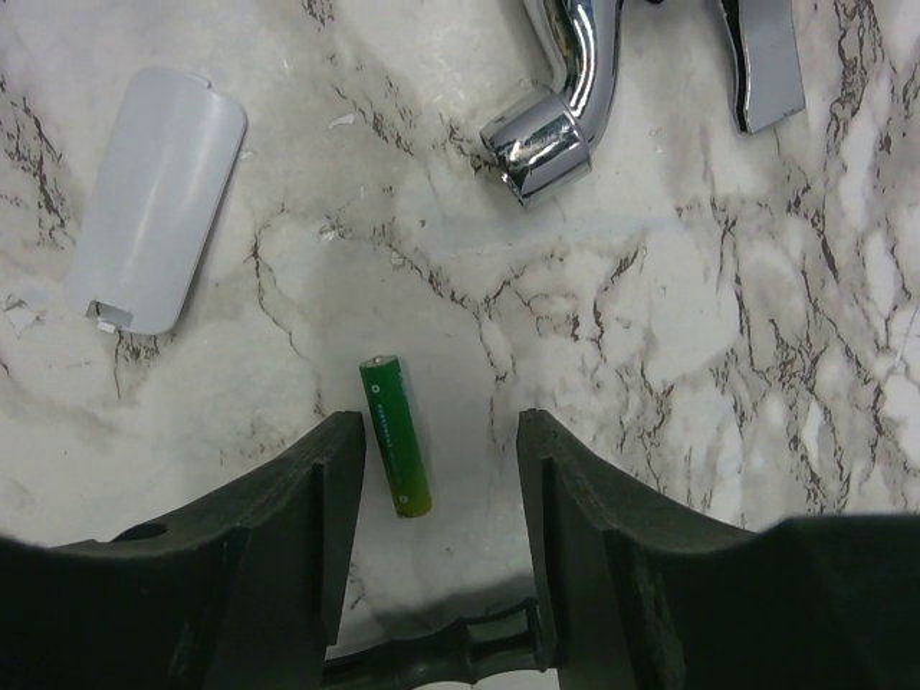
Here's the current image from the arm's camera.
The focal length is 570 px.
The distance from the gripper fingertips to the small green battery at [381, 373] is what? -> ~2.1 centimeters.
